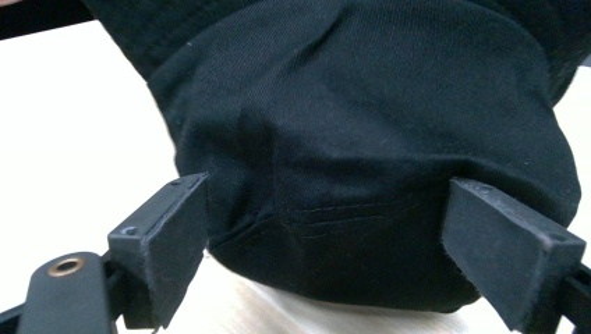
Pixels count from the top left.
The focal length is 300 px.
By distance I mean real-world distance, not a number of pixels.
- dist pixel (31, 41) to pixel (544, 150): 64.0 cm.
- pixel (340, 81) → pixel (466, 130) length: 4.7 cm.
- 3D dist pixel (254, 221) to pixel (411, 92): 8.2 cm.
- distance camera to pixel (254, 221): 13.2 cm.
